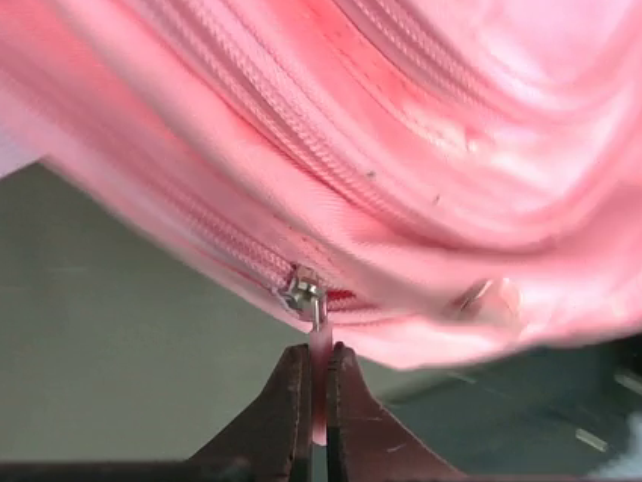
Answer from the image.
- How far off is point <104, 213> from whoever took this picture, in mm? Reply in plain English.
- The z-distance from the camera to point <104, 213> is 244 millimeters.
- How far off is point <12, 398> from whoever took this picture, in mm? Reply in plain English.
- The z-distance from the camera to point <12, 398> is 232 millimeters.
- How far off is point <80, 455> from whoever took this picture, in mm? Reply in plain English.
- The z-distance from the camera to point <80, 455> is 247 millimeters.
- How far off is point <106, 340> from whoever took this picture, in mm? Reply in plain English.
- The z-distance from the camera to point <106, 340> is 249 millimeters.
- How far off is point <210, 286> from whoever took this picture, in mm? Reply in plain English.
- The z-distance from the camera to point <210, 286> is 269 millimeters.
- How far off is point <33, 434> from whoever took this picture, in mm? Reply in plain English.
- The z-distance from the camera to point <33, 434> is 237 millimeters.
